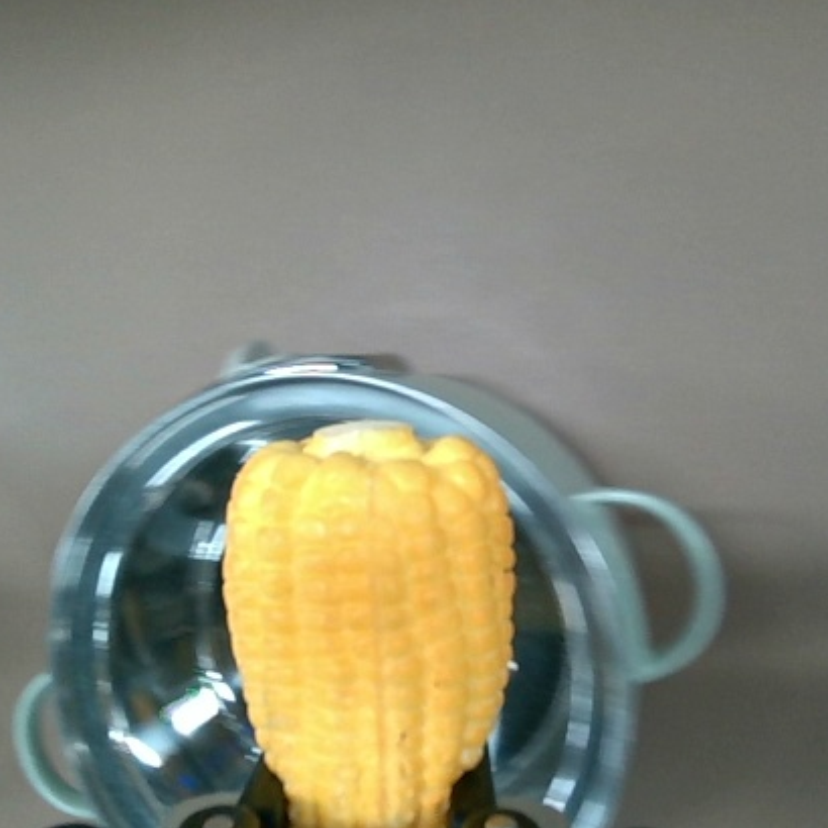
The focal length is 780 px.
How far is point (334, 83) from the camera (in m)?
0.419
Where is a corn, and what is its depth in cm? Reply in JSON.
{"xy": [370, 560], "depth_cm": 11.8}
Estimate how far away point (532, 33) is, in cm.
39.3
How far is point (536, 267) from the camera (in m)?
0.401
